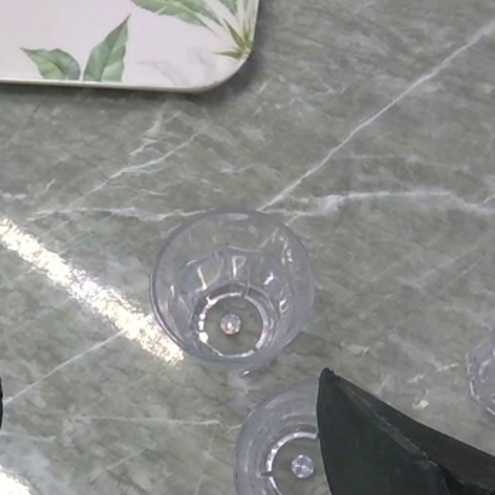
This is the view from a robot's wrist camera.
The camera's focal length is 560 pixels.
To avoid a collision with the marble seen at (426, 124), should the gripper sidestep left or right?
[A] left
[B] right
[A] left

To end up at the leaf-print tray seen at (175, 34), should the marble seen at (426, 124) be nudged left or right?
[A] right
[B] left
[B] left

Which direction in the image, down or up, should the marble seen at (426, 124) be moved toward the leaf-print tray seen at (175, 34)?
[A] down
[B] up
[B] up

